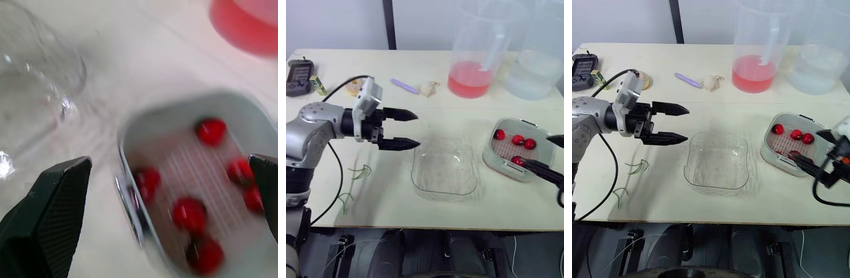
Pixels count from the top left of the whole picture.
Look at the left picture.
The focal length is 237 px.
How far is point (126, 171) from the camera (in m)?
0.172
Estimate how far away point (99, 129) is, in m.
0.257
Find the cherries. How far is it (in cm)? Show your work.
Pixel: (190, 213)
Opposite edges: (172, 206), (206, 223)
Span in the image = sqrt((206 - 172)^2 + (223 - 206)^2) = 38 px
Real span: about 3.2 cm
Depth = focal length * real span / span in the image = 237 * 3.2 / 38 = 20.0 cm
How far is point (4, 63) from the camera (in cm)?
27.4
